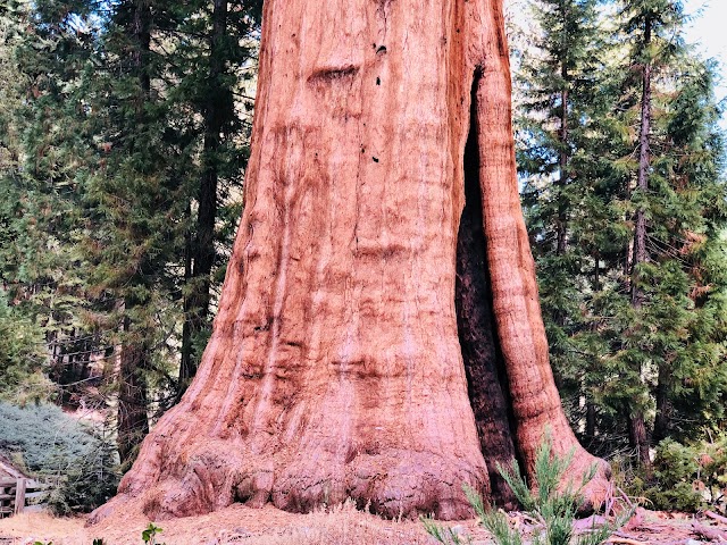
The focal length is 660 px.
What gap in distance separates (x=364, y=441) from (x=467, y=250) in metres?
2.46

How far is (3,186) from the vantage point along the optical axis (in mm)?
22359

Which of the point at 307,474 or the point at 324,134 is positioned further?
the point at 324,134

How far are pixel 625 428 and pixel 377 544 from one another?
14789mm

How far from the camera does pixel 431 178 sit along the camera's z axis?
5.22 m

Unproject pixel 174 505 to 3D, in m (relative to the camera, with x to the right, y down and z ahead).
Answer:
(-1.29, 1.59, 4.53)

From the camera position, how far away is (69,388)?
1016 inches

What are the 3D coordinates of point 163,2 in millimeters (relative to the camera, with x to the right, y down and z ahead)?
(-4293, -5777, 14234)

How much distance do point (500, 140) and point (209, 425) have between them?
3686 mm

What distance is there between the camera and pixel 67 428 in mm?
14875

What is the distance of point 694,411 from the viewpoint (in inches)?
582

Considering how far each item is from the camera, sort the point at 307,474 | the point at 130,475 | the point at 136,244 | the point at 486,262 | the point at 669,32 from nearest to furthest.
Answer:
the point at 307,474, the point at 130,475, the point at 486,262, the point at 136,244, the point at 669,32

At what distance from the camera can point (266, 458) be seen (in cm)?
470

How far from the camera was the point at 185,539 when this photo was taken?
154 inches

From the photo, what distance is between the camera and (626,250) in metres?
17.6

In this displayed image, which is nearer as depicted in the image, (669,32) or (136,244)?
(136,244)

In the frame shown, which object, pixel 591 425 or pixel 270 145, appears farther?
pixel 591 425

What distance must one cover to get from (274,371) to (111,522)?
1.53 m

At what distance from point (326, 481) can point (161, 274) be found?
990 centimetres

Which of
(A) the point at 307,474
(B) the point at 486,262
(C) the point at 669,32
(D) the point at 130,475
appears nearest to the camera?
(A) the point at 307,474

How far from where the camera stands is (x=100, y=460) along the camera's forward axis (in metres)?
11.2

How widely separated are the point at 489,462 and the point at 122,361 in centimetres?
865

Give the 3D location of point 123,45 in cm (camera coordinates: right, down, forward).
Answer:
(-503, -474, 1391)
